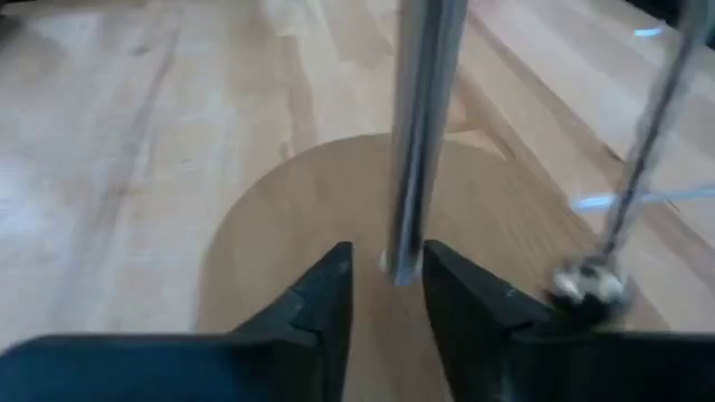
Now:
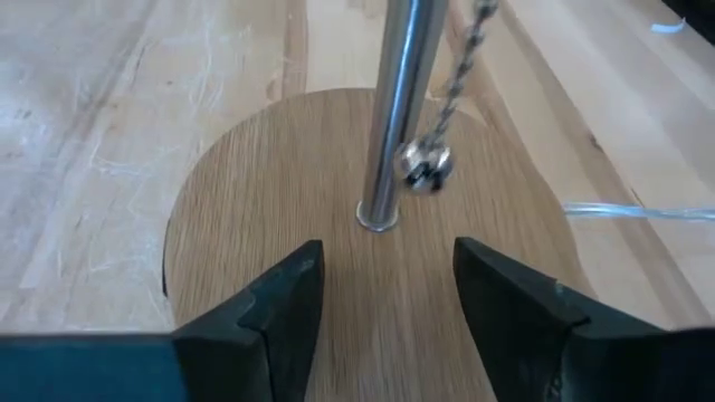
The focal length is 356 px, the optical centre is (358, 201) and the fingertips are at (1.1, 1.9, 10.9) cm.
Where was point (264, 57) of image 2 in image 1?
[272, 122]
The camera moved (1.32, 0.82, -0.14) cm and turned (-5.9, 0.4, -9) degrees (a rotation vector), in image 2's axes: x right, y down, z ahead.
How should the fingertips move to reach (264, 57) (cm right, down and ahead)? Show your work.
In image 1: (272, 122)
Lens distortion: small
Without the rotation = (272, 122) rotated by (5.9, -0.4, 9) degrees = (283, 69)
Shift in x = 283 - 264 = 19 px
Pixels from centre = 283 - 358 = -75 px
Depth = (focal length · move right - pixels from centre · move ahead) / shift = (356 · 1.32 - (-75) · (-0.14)) / 19 = (469.92 - 10.5) / 19 = 459.42 / 19 = 24.2 cm
Right of the camera = (x - centre x) · depth / focal length = (264 - 358) · 24.2 / 356 = -6.4 cm
Down from the camera = (y - centre y) · depth / focal length = (57 - 201) · 24.2 / 356 = -9.8 cm
Offset = (right, down, depth) - fingertips = (-6.4, -9.8, 24.2) - (1.1, 1.9, 10.9) = (-7.5, -11.7, 13.3) cm
Between the fingers? no
